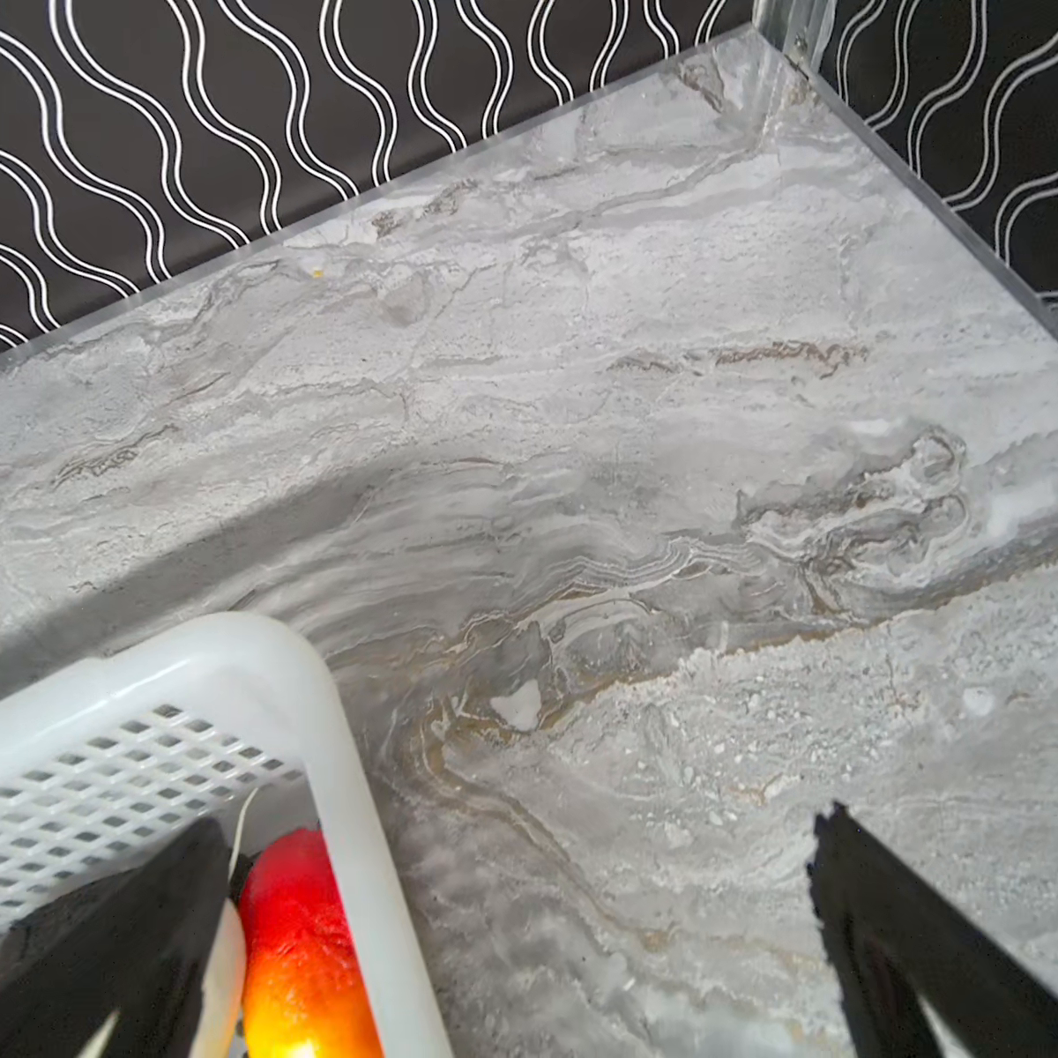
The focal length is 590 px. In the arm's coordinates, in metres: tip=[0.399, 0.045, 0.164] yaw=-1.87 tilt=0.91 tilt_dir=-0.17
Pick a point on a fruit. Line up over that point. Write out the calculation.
Fruit: pixel (301, 1001)
Where the gripper would land: (580, 824)
Error right in the picture ~ -0.079 m
Error up in the picture ~ -0.042 m
Picture right, in the arm's axes = (cos(yaw), sin(yaw)) = (cos(-1.87), sin(-1.87)) = (-0.295, -0.956)
Picture up, in the arm's axes = (-sin(yaw), cos(yaw)) = (0.956, -0.295)
Move = error right * picture right + error up * picture up = -0.079 * (-0.295, -0.956) + (-0.042) * (0.956, -0.295) = (-0.017, 0.088) m
Target = tip + move = (0.399, 0.045) + (-0.017, 0.088) = (0.382, 0.133) m
Length of the move = sqrt((-0.017)**2 + 0.088**2) = 0.090 m
Already lined up (within 0.02 m)? 0.090 >= 0.02, so no
